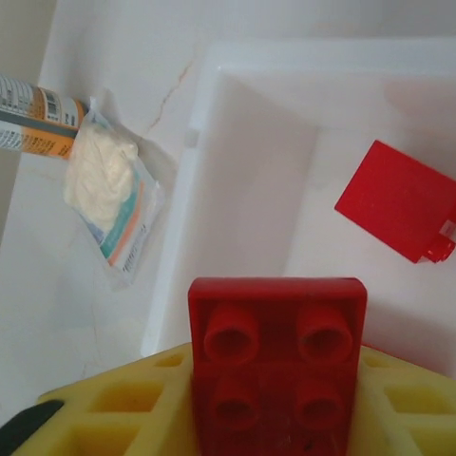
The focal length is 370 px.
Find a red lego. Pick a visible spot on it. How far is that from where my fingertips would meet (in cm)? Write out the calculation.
Where the fingertips would meet: pixel (273, 361), depth ≈ 9.4 cm
Red lego: pixel (276, 341), depth ≈ 7.0 cm
Ahead = object depth - fingertip depth = 7.0 - 9.4 = -2.4 cm
Right of the fingertips ≈ 0.0 cm
Down from the fingertips ≈ -1.2 cm
Total distance = sqrt(ahead^2 + right^2 + down^2) = sqrt((-2.4)^2 + 0.0^2 + (-1.2)^2) = 2.7 cm
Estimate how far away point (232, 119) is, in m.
0.135
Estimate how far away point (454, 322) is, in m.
0.152
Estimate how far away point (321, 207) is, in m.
0.187
